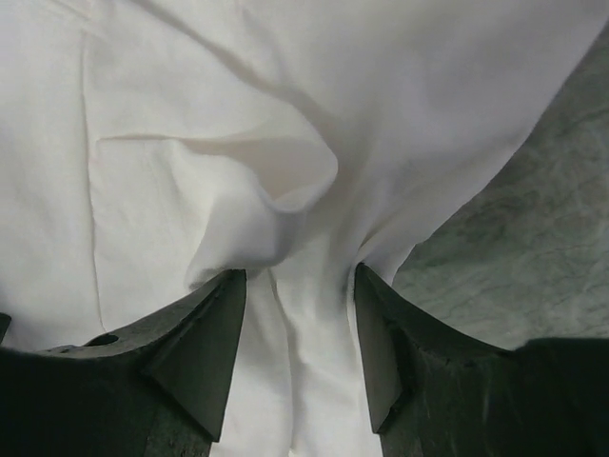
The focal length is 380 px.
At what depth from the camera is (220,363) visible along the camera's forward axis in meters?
0.111

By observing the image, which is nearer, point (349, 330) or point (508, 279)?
point (508, 279)

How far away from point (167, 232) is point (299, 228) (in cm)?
5.7

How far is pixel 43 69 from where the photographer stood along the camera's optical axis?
0.130 m

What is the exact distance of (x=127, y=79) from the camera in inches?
4.97

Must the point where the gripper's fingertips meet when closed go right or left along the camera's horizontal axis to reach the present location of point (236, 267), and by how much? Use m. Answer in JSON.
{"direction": "left", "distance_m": 0.026}

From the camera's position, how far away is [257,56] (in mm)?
115

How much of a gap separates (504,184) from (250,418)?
17.8 centimetres

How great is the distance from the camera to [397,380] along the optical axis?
7.3cm

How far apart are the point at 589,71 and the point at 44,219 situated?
209 mm

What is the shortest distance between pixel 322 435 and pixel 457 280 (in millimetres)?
122

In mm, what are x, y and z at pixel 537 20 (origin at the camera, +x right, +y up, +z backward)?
(59, 54, -98)

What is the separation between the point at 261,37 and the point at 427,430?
110 mm

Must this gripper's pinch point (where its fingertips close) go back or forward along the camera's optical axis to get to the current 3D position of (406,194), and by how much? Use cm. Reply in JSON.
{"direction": "back", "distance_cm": 2.1}

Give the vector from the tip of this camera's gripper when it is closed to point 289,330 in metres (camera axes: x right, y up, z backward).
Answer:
(-0.005, -0.029, -0.020)

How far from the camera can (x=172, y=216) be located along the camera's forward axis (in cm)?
15.1

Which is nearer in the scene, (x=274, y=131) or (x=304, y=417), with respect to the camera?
(x=274, y=131)

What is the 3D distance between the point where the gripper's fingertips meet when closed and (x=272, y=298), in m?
0.023

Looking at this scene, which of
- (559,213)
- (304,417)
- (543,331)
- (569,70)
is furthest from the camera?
(304,417)

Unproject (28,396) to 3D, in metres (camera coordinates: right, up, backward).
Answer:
(-0.032, -0.019, -0.042)

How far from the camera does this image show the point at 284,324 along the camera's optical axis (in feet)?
0.555

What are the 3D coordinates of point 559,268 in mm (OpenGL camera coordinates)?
(91, -15, -136)

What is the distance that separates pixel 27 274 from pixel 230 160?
13.4 cm

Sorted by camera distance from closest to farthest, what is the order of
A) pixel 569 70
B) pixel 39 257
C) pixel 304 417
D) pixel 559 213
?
1. pixel 569 70
2. pixel 559 213
3. pixel 39 257
4. pixel 304 417

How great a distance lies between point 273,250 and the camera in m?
0.146

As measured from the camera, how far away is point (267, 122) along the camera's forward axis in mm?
124
